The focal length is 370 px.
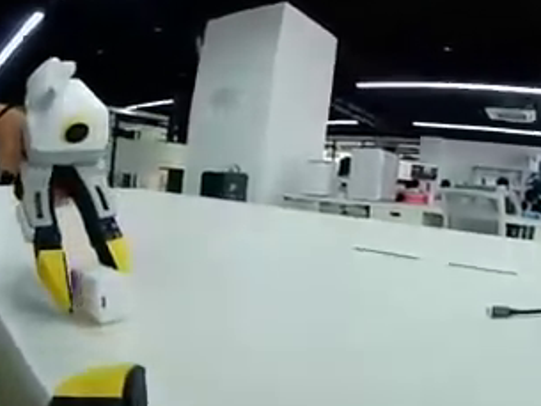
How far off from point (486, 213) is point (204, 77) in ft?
10.10

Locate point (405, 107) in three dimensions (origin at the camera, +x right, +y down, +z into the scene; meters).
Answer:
(2.010, -1.487, 5.317)

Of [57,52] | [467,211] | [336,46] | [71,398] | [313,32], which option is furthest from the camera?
[57,52]

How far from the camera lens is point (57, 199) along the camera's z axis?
1.014ft

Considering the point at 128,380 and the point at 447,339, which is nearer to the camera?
the point at 128,380

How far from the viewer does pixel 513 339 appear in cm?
25.2

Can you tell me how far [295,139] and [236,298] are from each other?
3.38 meters

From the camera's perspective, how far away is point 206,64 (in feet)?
12.49

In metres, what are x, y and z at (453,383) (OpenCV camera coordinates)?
(0.108, 0.114, 0.192)

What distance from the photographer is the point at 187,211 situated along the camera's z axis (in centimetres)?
110.3

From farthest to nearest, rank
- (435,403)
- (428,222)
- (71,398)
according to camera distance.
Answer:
1. (428,222)
2. (435,403)
3. (71,398)

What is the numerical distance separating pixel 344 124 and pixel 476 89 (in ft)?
6.70

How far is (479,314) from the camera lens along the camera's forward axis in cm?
31.8

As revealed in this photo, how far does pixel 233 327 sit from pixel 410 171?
5535mm

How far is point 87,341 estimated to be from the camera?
0.747ft

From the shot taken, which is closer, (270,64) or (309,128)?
(270,64)

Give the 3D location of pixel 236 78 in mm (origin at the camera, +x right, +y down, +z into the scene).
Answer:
(-367, -1210, 3551)

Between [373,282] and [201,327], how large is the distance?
245 mm

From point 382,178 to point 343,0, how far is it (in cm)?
192.1

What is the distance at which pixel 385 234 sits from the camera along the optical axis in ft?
2.92

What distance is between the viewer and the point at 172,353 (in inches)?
9.05

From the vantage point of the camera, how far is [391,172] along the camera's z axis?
2.82m

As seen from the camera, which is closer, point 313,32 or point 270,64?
point 270,64
